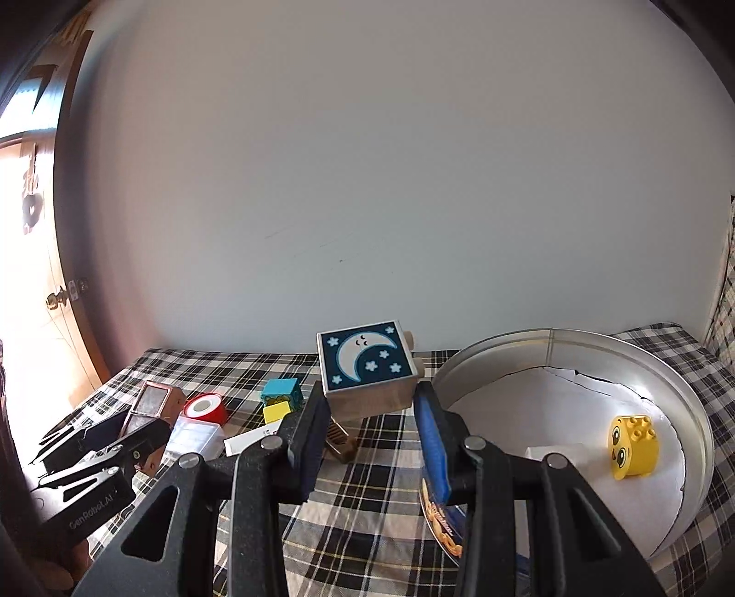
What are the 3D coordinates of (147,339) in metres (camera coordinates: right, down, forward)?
(-0.574, 0.060, 0.558)

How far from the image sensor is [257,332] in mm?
457

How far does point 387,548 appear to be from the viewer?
14.6 cm

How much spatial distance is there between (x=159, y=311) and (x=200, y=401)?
0.362 metres

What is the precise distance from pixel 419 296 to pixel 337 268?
4.70 inches

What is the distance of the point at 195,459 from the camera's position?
0.064 meters

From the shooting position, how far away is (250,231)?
1.292 feet

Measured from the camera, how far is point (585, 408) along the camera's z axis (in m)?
0.209

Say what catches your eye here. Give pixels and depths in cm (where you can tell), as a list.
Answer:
- yellow face brick (632,448)
- white box (251,437)
- yellow block (276,412)
- clear plastic case (195,439)
- round blue tin (574,349): 25.3 cm
- teal block (283,391): 28.9 cm

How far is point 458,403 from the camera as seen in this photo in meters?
0.264

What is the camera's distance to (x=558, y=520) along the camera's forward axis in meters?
0.042

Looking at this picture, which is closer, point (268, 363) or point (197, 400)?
point (197, 400)

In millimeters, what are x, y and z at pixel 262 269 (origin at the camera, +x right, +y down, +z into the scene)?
(-167, -71, 413)

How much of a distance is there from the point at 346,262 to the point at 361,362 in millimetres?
297

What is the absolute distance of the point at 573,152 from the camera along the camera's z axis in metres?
0.255

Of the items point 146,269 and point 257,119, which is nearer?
point 257,119

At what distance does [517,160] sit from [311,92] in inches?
11.33

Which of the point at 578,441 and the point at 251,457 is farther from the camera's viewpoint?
the point at 578,441
